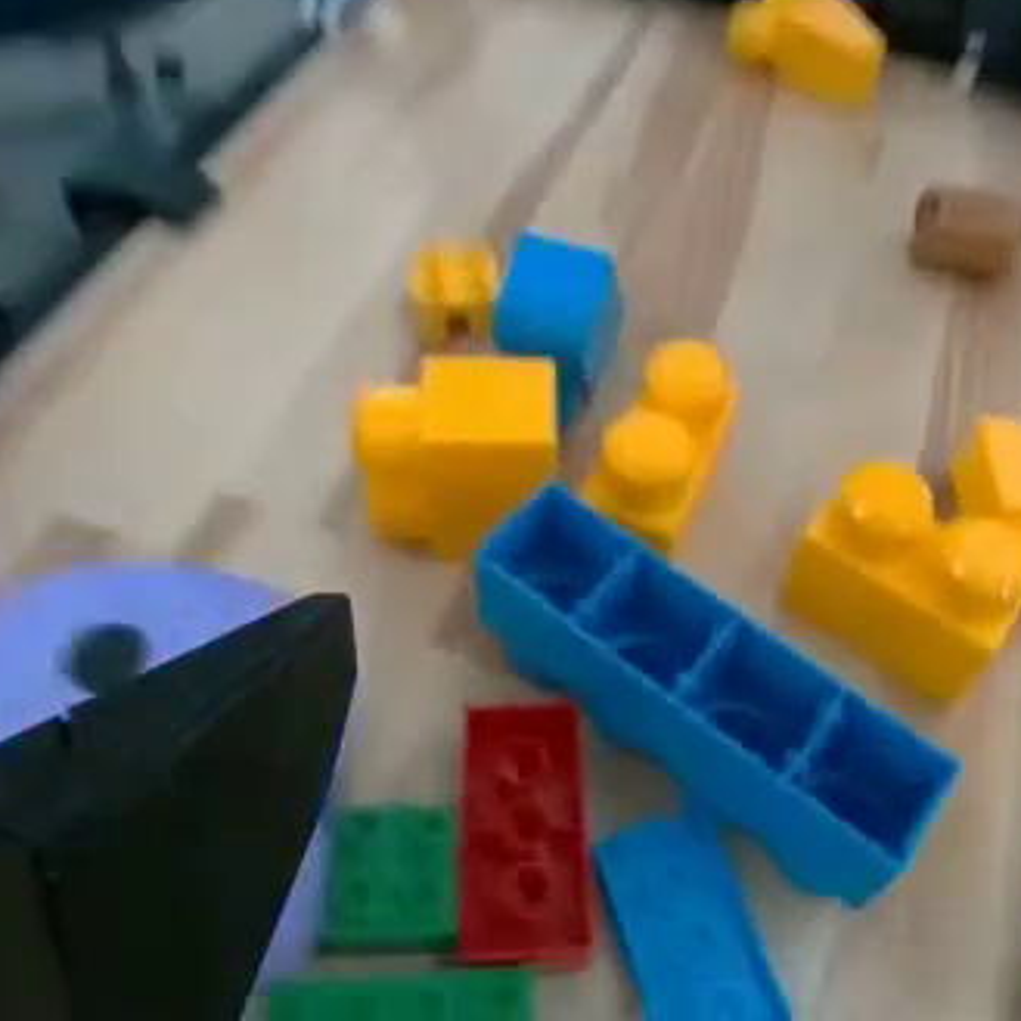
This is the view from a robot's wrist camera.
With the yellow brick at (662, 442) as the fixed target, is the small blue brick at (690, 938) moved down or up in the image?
up
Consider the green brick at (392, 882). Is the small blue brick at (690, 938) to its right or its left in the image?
right
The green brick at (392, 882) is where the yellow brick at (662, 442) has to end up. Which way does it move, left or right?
left
